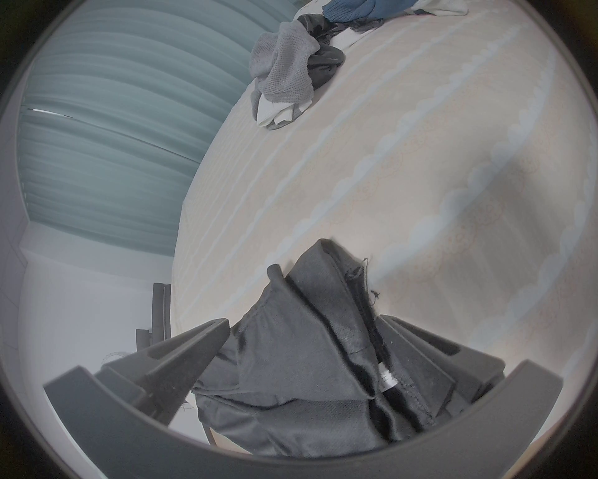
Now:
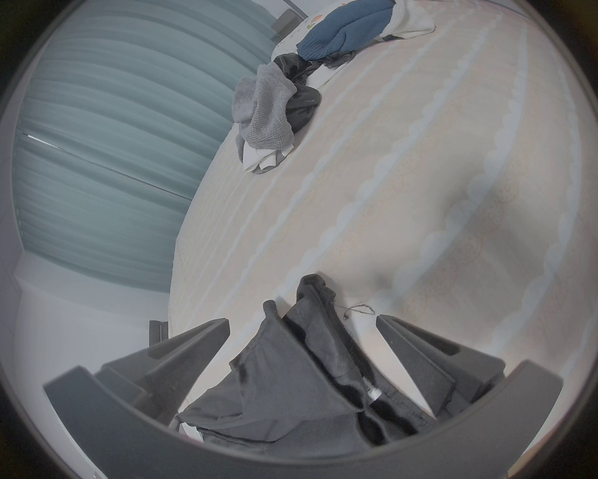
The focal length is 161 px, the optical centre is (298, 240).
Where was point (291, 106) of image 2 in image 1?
[313, 62]
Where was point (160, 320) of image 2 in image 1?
[164, 282]
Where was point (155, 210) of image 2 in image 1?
[164, 173]
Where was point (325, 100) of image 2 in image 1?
[349, 60]
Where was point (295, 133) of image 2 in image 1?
[315, 89]
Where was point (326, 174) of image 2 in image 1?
[345, 127]
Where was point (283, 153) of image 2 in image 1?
[301, 108]
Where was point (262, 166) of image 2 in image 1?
[276, 121]
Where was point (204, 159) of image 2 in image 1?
[215, 122]
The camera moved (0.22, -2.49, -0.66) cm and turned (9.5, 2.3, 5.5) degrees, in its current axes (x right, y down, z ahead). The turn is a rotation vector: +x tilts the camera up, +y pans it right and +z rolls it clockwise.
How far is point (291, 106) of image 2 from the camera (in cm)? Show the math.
Match in image 1: (313, 62)
Lens distortion: too large to triangulate
Depth by eye ~ 22.2 cm
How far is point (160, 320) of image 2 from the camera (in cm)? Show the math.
Match in image 1: (164, 282)
Lens distortion: too large to triangulate
Depth by eye ~ 167.9 cm
